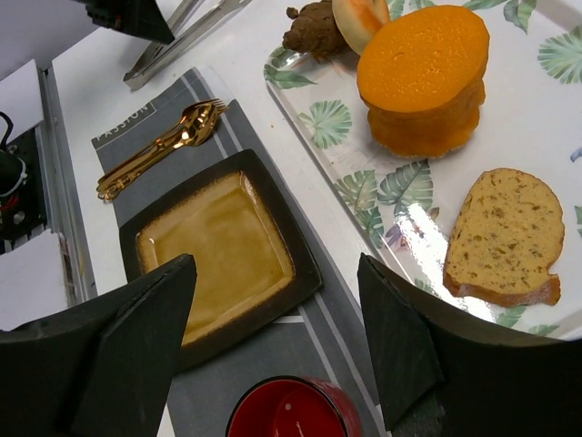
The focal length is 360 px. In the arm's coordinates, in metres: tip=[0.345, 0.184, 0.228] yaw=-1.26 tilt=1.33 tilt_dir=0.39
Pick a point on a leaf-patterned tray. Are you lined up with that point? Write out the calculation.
Leaf-patterned tray: pixel (403, 202)
Going straight down, the gripper lands at: (346, 332)
Gap right in the picture ≈ 0.064 m
Gap up in the picture ≈ 0.123 m
Picture right, in the arm's axes = (cos(yaw), sin(yaw)) = (cos(-1.26), sin(-1.26)) = (0.306, -0.952)
Picture up, in the arm's axes = (-sin(yaw), cos(yaw)) = (0.952, 0.306)
Move = gap right × picture right + gap up × picture up = 0.064 × (0.306, -0.952) + 0.123 × (0.952, 0.306) = (0.137, -0.023) m
Goal = tip + move = (0.345, 0.184) + (0.137, -0.023) = (0.482, 0.161) m
Length of the move = √(0.137² + (-0.023)²) = 0.139 m
Lined up (within 0.02 m)? 0.139 ≥ 0.02, so no
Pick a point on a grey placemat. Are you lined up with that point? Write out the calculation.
Grey placemat: pixel (318, 340)
Going straight down, the gripper lands at: (346, 332)
Gap right in the picture ≈ -0.027 m
Gap up in the picture ≈ -0.007 m
Picture right, in the arm's axes = (cos(yaw), sin(yaw)) = (cos(-1.26), sin(-1.26)) = (0.306, -0.952)
Picture up, in the arm's axes = (-sin(yaw), cos(yaw)) = (0.952, 0.306)
Move = gap right × picture right + gap up × picture up = -0.027 × (0.306, -0.952) + (-0.007) × (0.952, 0.306) = (-0.015, 0.024) m
Goal = tip + move = (0.345, 0.184) + (-0.015, 0.024) = (0.330, 0.208) m
Length of the move = √((-0.015)² + 0.024²) = 0.028 m
Lined up (within 0.02 m)? 0.028 ≥ 0.02, so no
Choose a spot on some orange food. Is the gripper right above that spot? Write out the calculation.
Orange food: pixel (421, 67)
Going straight down, the gripper lands at: (346, 332)
Gap right in the picture ≈ 0.090 m
Gap up in the picture ≈ 0.205 m
Picture right, in the arm's axes = (cos(yaw), sin(yaw)) = (cos(-1.26), sin(-1.26)) = (0.306, -0.952)
Picture up, in the arm's axes = (-sin(yaw), cos(yaw)) = (0.952, 0.306)
Move = gap right × picture right + gap up × picture up = 0.090 × (0.306, -0.952) + 0.205 × (0.952, 0.306) = (0.223, -0.023) m
Goal = tip + move = (0.345, 0.184) + (0.223, -0.023) = (0.568, 0.161) m
Length of the move = √(0.223² + (-0.023)²) = 0.224 m
Lined up (within 0.02 m)? 0.224 ≥ 0.02, so no
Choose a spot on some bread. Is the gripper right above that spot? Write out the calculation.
Bread: pixel (506, 241)
Going straight down, the gripper lands at: (346, 332)
Gap right in the picture ≈ 0.140 m
Gap up in the picture ≈ 0.064 m
Picture right, in the arm's axes = (cos(yaw), sin(yaw)) = (cos(-1.26), sin(-1.26)) = (0.306, -0.952)
Picture up, in the arm's axes = (-sin(yaw), cos(yaw)) = (0.952, 0.306)
Move = gap right × picture right + gap up × picture up = 0.140 × (0.306, -0.952) + 0.064 × (0.952, 0.306) = (0.104, -0.114) m
Goal = tip + move = (0.345, 0.184) + (0.104, -0.114) = (0.449, 0.070) m
Length of the move = √(0.104² + (-0.114)²) = 0.154 m
Lined up (within 0.02 m)? 0.154 ≥ 0.02, so no
